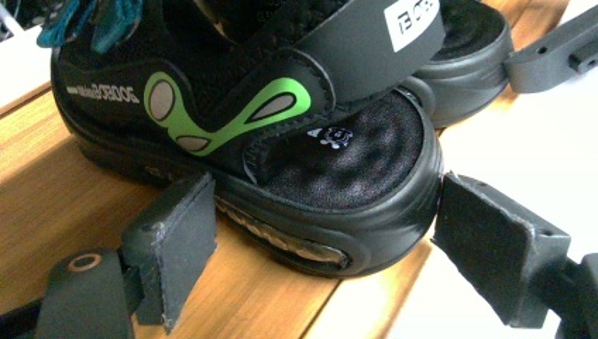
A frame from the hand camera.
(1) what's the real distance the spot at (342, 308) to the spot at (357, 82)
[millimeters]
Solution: 73 millimetres
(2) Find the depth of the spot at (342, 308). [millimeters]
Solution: 102 millimetres
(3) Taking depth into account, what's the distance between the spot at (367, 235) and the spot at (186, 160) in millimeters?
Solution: 67 millimetres
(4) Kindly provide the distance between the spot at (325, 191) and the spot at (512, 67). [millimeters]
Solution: 97 millimetres
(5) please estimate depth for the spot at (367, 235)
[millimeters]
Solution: 93 millimetres
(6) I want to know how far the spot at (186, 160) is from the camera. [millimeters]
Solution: 109 millimetres
